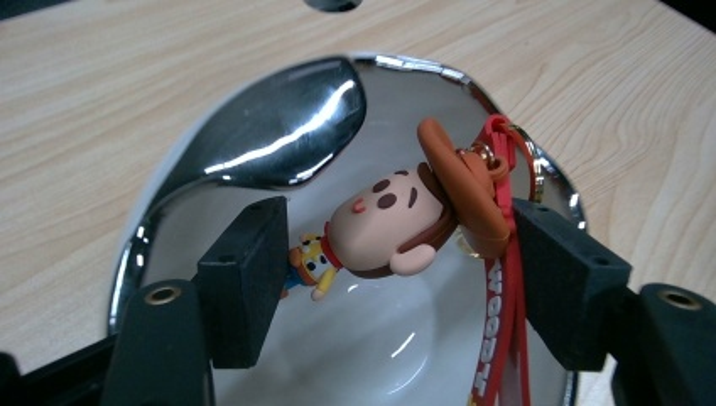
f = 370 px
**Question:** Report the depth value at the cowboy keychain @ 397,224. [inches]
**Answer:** 3

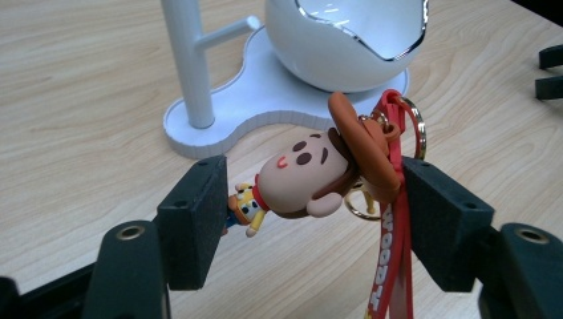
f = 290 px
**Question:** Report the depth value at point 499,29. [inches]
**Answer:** 16

